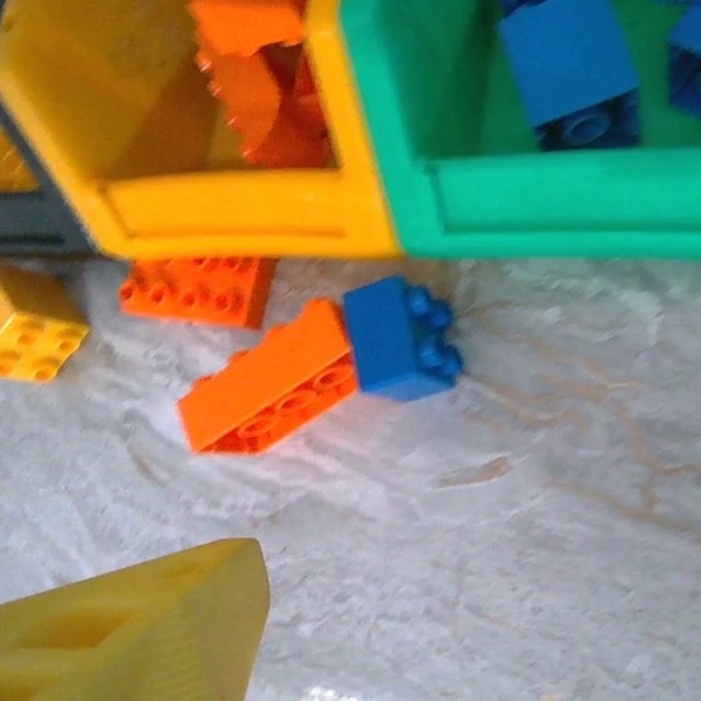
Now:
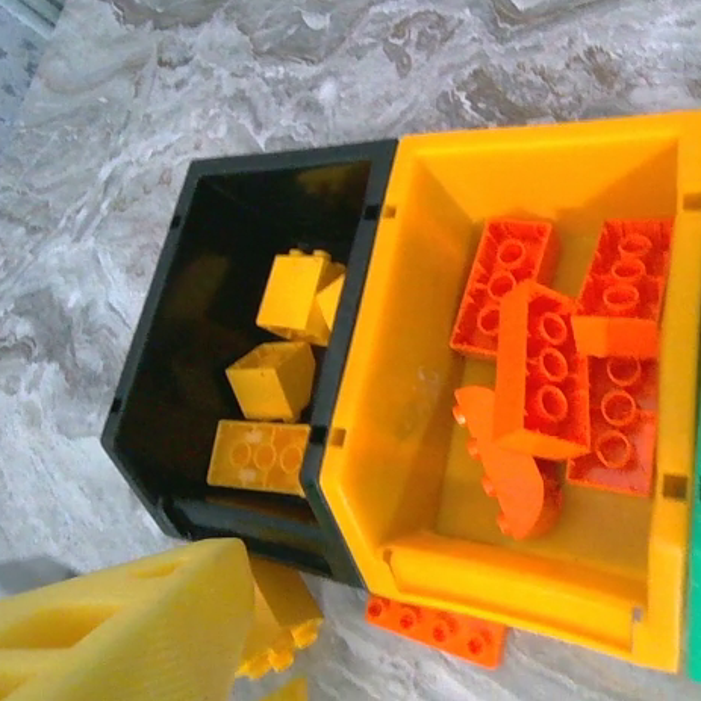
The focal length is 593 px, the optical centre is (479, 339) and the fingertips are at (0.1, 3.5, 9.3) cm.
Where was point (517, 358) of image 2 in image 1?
out of view
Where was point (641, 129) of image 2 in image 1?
out of view
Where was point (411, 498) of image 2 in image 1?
[148, 153]
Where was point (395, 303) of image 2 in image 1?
out of view
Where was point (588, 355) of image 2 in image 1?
out of view
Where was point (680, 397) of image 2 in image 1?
out of view
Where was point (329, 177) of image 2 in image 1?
out of view
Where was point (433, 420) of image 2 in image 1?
[178, 81]
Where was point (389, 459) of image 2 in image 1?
[103, 89]
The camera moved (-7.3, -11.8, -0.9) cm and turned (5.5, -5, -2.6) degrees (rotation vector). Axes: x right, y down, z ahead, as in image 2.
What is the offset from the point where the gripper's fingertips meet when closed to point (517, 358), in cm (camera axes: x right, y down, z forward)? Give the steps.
Match in image 1: out of view, so can't triangulate
Depth by eye ≈ 22.2 cm
Right of the camera = (x − centre x) × depth ÷ focal length = (517 − 479) × 22.2 ÷ 593 = 1.4 cm
Down from the camera = (y − centre y) × depth ÷ focal length = (358 − 339) × 22.2 ÷ 593 = 0.7 cm
From the fingertips = (right, down, depth) − fingertips = (1.4, 0.7, 22.2) − (0.1, 3.5, 9.3) = (1.3, -2.8, 12.9) cm
Would closing now pinch that exact spot? no
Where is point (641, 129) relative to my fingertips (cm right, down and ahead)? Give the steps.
Match in image 1: out of view, so can't triangulate
Depth by eye ≈ 20.0 cm
Right of the camera = (x − centre x) × depth ÷ focal length = (641 − 479) × 20.0 ÷ 593 = 5.5 cm
Down from the camera = (y − centre y) × depth ÷ focal length = (129 − 339) × 20.0 ÷ 593 = -7.1 cm
From the fingertips = (right, down, depth) − fingertips = (5.5, -7.1, 20.0) − (0.1, 3.5, 9.3) = (5.4, -10.6, 10.7) cm
Would closing now pinch that exact spot? no
